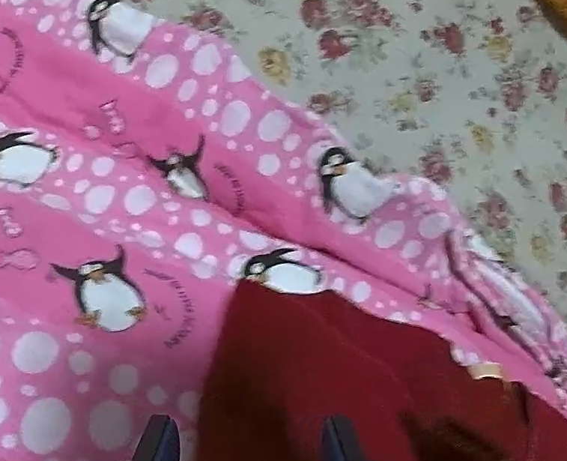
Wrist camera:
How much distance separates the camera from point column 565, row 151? 38 centimeters
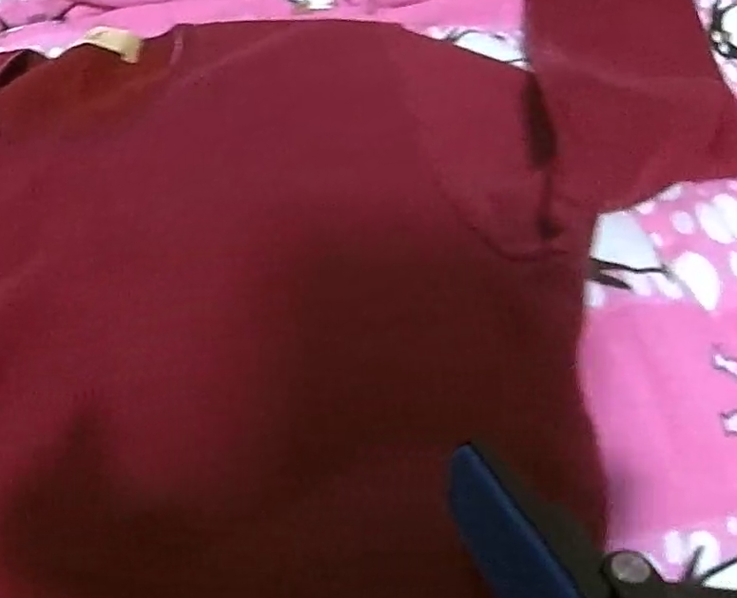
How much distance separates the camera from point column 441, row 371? 16 centimeters
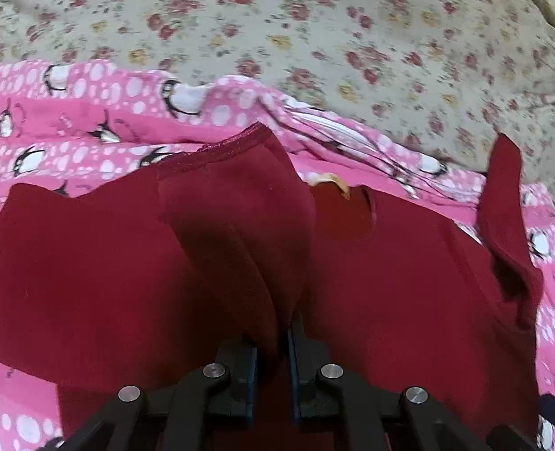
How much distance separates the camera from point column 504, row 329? 18 centimeters
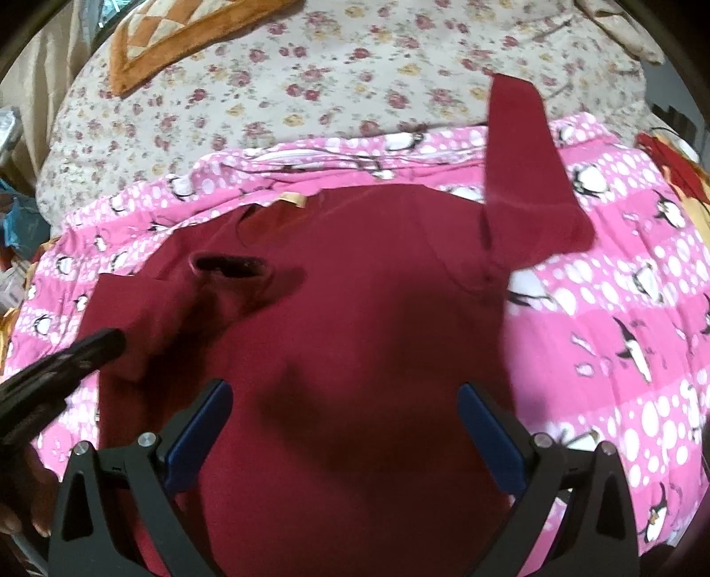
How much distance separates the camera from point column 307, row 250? 24 centimeters
